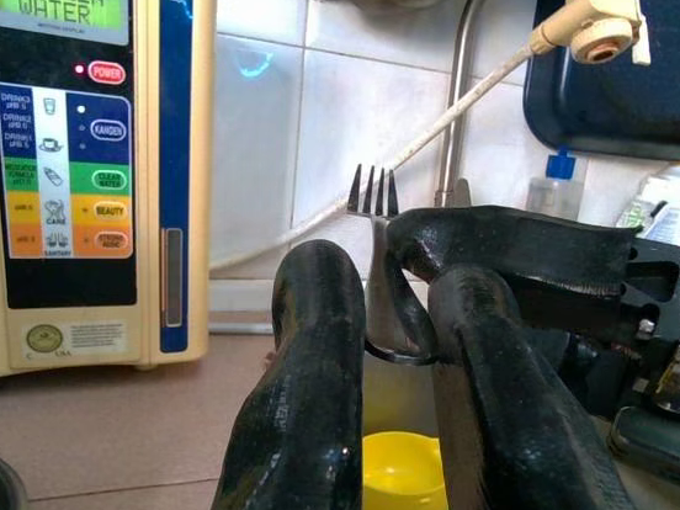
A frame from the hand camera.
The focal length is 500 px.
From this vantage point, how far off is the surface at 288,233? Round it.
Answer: 52 cm
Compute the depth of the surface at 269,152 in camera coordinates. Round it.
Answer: 51 cm
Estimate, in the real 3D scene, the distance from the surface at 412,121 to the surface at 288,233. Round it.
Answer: 18 cm
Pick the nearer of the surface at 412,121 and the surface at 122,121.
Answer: the surface at 122,121
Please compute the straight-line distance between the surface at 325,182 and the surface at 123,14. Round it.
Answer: 27 cm
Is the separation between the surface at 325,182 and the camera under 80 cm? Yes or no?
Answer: yes
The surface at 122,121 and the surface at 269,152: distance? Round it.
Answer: 21 cm
